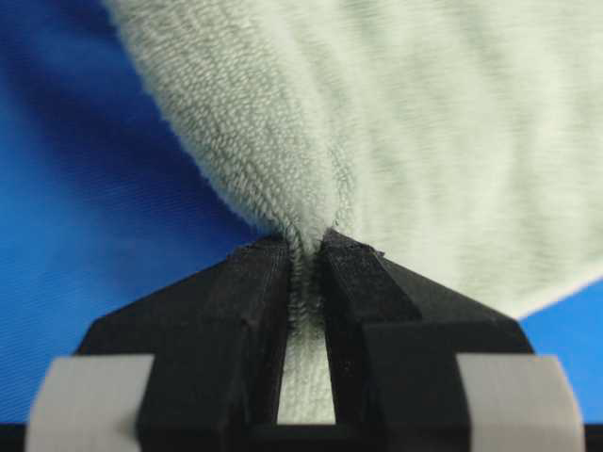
Operator: what depth is the spot at pixel 22,90 at
Use centimeters. Tell me briefly.
Robot: 19 centimetres.
Operator: Tell me by how much the spot at pixel 100,40 is farther from the camera than the spot at pixel 66,372. Use centimeters. Tell me briefly.
Robot: Around 10 centimetres deeper.
Operator: What is the depth value of the spot at pixel 530,430? Use centimeters. Tell me briefly.
Robot: It's about 8 centimetres away.
Operator: If you stretched a string from the spot at pixel 100,40 straight to the spot at pixel 22,90, how long would it be? Use centimeters. Tell me briefly.
Robot: Around 3 centimetres, point to point.
Operator: Measure the spot at pixel 530,430 to the spot at pixel 66,372, straight line. Use centimeters. Tell me briefly.
Robot: 7 centimetres or so.
